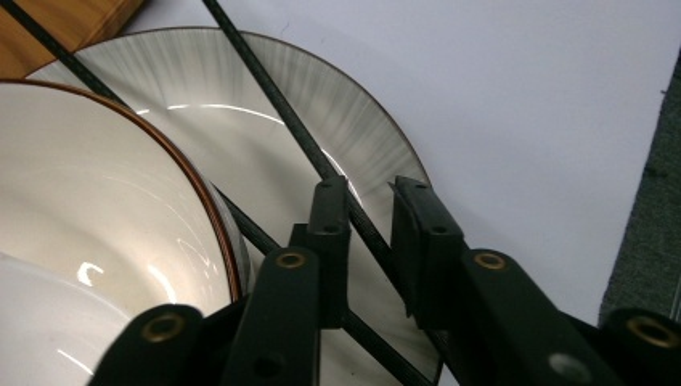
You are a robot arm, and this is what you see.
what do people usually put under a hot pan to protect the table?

a trivet

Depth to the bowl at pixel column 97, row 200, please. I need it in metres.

~0.11 meters

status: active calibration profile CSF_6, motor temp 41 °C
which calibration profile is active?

The active calibration profile is CSF_6.

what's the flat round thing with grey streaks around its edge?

a plate

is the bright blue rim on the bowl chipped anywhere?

The bowl's rim is brown, not bright blue.

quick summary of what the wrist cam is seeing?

A black gripper is over a pale plate with grey streaks around its edge, next to a cream bowl at left, with a white sheet and some wood behind them.

